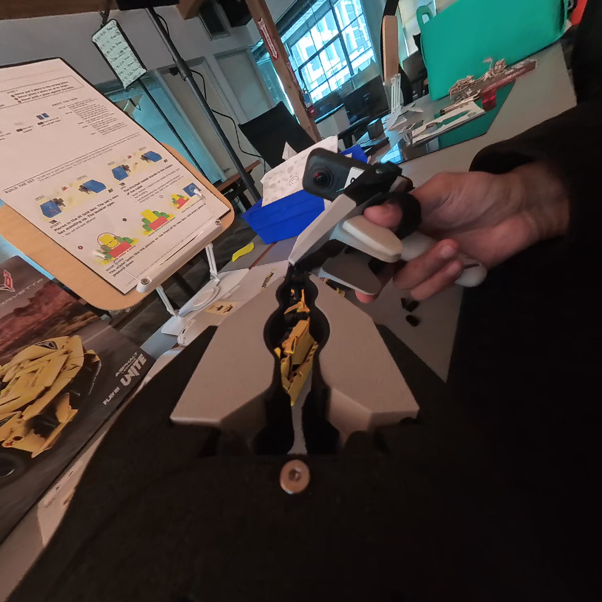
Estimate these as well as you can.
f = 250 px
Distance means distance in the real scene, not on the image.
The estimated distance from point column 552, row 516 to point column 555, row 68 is 104.5 cm.
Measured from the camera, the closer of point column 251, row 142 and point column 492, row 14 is point column 492, row 14.
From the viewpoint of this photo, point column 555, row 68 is 65.8 cm away.
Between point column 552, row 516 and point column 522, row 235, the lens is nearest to point column 552, row 516.
